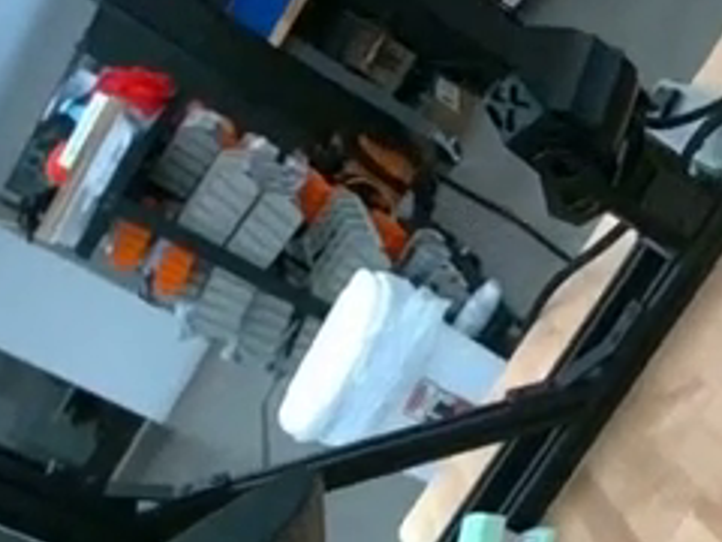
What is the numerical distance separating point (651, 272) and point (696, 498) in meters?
0.18

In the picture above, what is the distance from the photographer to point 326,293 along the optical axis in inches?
109.06

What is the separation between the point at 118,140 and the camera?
8.523 feet

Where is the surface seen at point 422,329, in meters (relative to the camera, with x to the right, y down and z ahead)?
(0.150, 0.140, 2.278)

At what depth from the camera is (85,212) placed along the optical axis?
8.530 feet

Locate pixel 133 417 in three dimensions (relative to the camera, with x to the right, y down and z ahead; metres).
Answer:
(-1.280, 0.842, 5.662)

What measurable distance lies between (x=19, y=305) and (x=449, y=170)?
104.08 inches

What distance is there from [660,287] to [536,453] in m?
0.14

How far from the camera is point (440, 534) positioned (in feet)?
2.44

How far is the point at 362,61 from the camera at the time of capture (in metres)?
4.23

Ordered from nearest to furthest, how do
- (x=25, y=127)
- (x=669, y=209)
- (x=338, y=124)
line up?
(x=669, y=209) < (x=338, y=124) < (x=25, y=127)

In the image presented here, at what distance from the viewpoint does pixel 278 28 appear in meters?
4.02

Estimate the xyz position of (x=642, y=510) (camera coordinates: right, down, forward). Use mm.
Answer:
(165, 140, 548)

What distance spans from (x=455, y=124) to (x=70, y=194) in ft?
6.91

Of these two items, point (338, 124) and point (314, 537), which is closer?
point (314, 537)

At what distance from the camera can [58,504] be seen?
1.968 ft

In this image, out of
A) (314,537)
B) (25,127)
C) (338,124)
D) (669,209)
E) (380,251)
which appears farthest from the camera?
(25,127)

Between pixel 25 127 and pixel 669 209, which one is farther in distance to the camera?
pixel 25 127

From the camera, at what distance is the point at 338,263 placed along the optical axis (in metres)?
2.83

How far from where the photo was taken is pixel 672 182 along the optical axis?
598mm

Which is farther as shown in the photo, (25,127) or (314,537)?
(25,127)

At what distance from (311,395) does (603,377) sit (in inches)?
67.54

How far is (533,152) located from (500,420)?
0.17m
